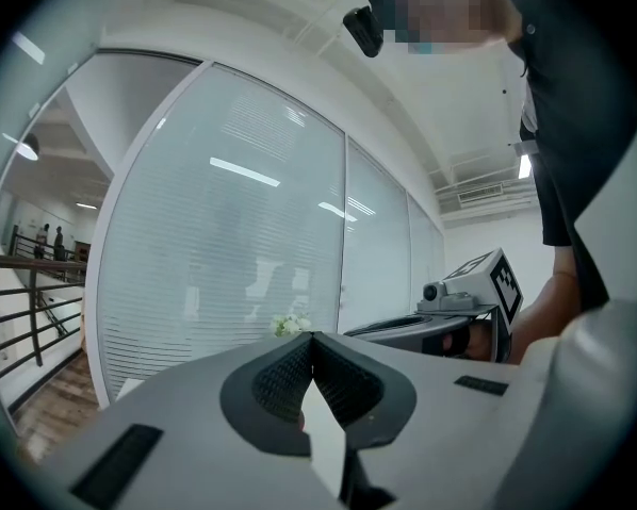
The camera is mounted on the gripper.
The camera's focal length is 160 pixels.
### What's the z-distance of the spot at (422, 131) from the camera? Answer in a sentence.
In camera coordinates, the spot at (422, 131) has a depth of 68.8 in.

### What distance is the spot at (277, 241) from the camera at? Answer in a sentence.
In this image, the depth of the spot at (277, 241) is roughly 27.8 in.

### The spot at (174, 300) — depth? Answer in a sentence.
The distance from the camera to the spot at (174, 300) is 17.0 in.

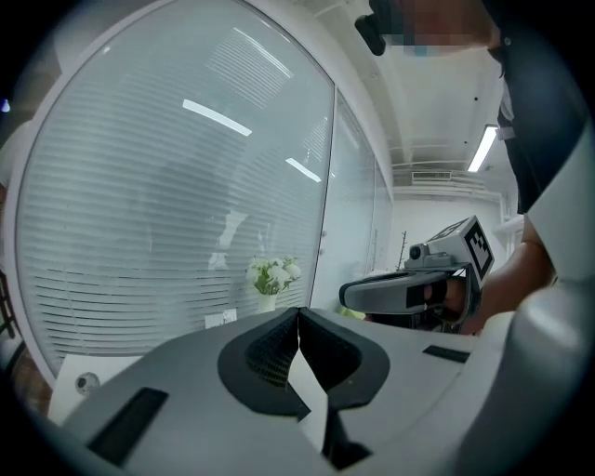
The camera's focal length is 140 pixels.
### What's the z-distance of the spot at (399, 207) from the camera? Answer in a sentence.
In camera coordinates, the spot at (399, 207) has a depth of 113.8 in.

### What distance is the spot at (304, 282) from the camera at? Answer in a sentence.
In this image, the depth of the spot at (304, 282) is roughly 26.3 in.

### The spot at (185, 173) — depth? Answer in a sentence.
The distance from the camera to the spot at (185, 173) is 11.0 in.

